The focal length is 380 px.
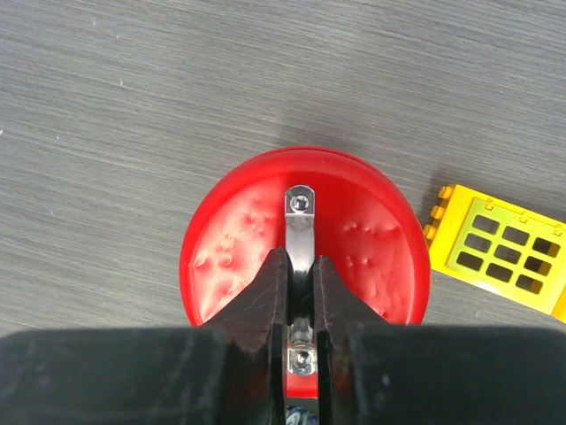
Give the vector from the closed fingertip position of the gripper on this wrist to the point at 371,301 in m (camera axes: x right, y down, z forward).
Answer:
(0.029, 0.017, 0.006)

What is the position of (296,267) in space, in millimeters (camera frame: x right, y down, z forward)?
(5, 20, 136)

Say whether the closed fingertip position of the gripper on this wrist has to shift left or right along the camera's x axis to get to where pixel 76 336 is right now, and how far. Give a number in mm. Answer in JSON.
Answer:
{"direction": "left", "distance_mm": 26}

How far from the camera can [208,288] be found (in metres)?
0.159

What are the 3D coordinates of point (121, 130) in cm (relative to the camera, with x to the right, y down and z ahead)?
(-13.0, -6.6, 31.9)

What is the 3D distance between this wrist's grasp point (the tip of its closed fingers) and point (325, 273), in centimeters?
3.1

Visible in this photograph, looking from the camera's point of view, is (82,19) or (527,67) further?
(82,19)

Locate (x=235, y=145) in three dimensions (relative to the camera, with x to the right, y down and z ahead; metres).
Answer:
(-0.037, -0.053, 0.310)

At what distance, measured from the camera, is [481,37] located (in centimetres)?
28.0

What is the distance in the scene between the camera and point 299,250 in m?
0.137

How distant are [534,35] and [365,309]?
29.7 centimetres

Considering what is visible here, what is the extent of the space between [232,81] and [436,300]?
0.795 feet

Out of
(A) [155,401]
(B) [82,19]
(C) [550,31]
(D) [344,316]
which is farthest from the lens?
(B) [82,19]

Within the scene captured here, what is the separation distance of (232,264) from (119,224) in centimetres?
20.7

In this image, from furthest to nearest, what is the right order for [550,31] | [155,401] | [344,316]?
[550,31]
[344,316]
[155,401]

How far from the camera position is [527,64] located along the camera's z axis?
10.98 inches

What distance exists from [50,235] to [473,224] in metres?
0.342

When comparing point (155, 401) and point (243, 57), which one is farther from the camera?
point (243, 57)

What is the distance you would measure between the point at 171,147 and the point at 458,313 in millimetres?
273

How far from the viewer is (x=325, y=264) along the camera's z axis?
12.7 centimetres

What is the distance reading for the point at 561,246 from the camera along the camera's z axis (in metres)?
0.250

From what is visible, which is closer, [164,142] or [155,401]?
[155,401]

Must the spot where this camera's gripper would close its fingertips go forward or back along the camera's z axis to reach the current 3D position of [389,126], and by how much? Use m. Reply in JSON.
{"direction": "forward", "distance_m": 0.147}

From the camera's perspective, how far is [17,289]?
1.138 feet

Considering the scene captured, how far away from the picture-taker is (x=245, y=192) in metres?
0.153

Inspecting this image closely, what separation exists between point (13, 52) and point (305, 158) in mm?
298

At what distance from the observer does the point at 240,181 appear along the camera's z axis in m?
0.154
